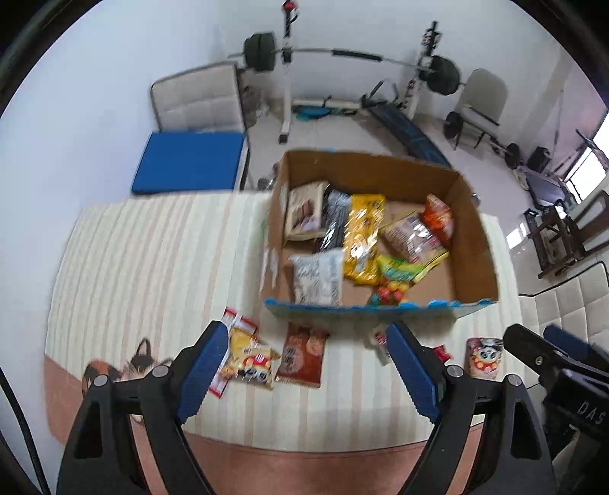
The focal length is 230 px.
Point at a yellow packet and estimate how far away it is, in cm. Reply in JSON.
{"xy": [364, 221], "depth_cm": 42.9}
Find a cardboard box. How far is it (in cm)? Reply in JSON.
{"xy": [461, 284], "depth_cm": 38.0}
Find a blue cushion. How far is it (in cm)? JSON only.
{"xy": [176, 160], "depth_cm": 78.9}
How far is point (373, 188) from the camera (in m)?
0.47
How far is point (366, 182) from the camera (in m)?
0.45
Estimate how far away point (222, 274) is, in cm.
43.3
